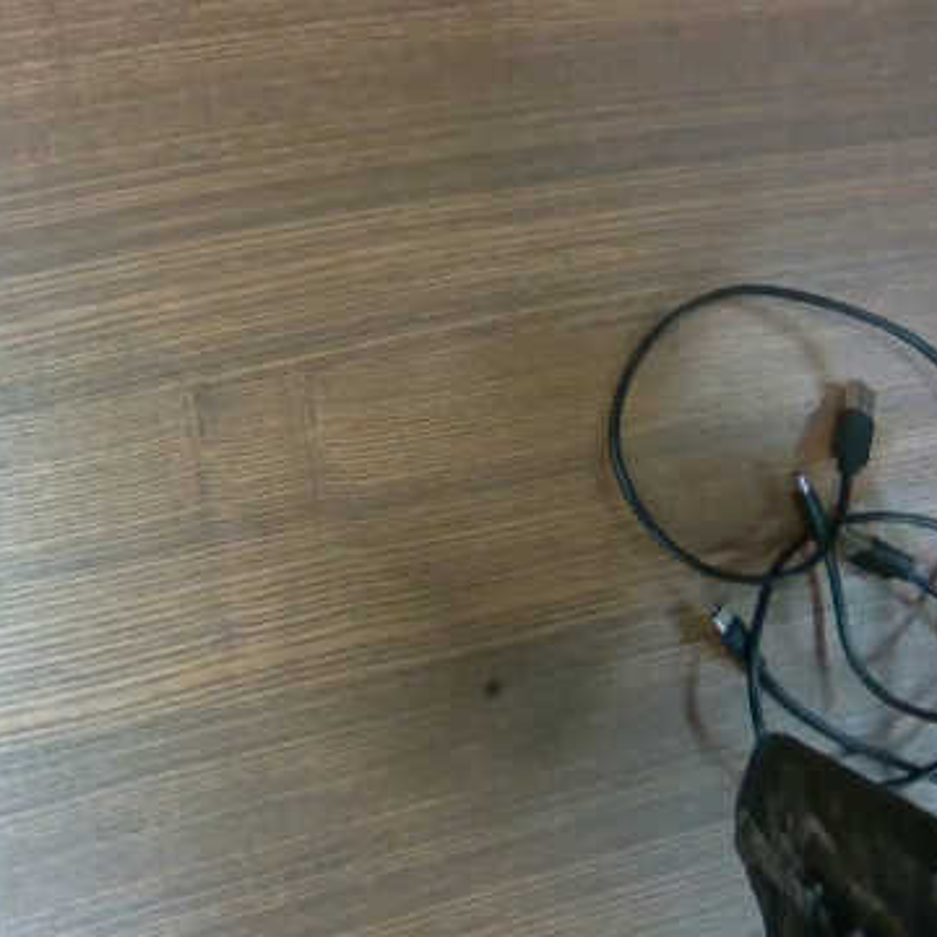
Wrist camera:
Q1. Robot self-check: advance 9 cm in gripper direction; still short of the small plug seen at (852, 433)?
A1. Yes

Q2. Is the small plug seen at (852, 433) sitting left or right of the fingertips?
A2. Right

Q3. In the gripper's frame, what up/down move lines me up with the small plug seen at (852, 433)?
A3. Down by 4.8 cm

